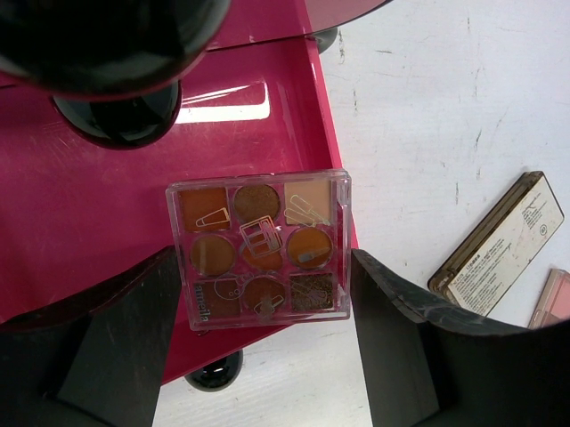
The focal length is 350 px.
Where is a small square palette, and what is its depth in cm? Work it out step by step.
Location: (262, 240)
Edge pixels: (178, 256), (349, 243)
Size in the image = √((349 − 178)² + (256 − 243)²) = 171 px
Actual size ≈ 6.9 cm
Depth = focal length × actual size ÷ size in the image = 350 × 6.9 ÷ 171 = 14.1 cm
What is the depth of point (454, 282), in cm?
24.0
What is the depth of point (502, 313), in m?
0.278
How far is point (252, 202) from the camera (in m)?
0.136
